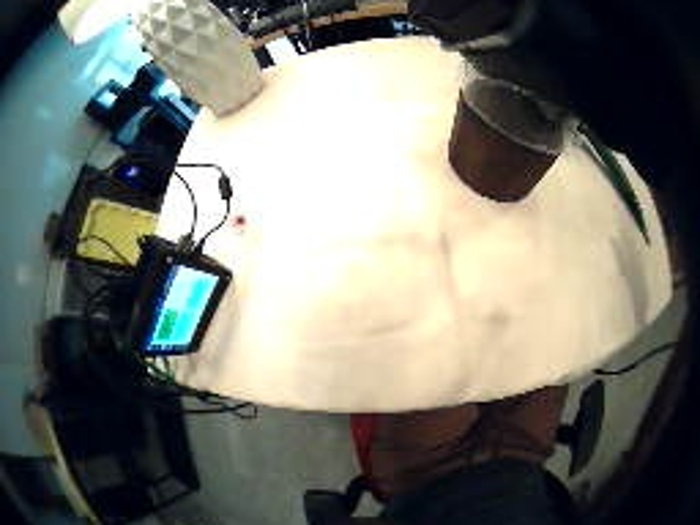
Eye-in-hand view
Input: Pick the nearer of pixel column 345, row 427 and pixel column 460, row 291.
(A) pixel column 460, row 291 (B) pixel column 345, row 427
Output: (A) pixel column 460, row 291
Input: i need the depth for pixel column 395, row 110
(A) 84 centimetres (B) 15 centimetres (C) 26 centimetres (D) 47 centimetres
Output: (C) 26 centimetres
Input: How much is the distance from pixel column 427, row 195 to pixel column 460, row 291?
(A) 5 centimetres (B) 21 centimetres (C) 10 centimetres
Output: (C) 10 centimetres
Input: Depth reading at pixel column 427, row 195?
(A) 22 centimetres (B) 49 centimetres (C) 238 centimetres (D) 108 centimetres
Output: (A) 22 centimetres
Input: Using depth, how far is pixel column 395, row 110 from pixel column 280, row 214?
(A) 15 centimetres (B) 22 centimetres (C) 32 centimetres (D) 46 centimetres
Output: (B) 22 centimetres
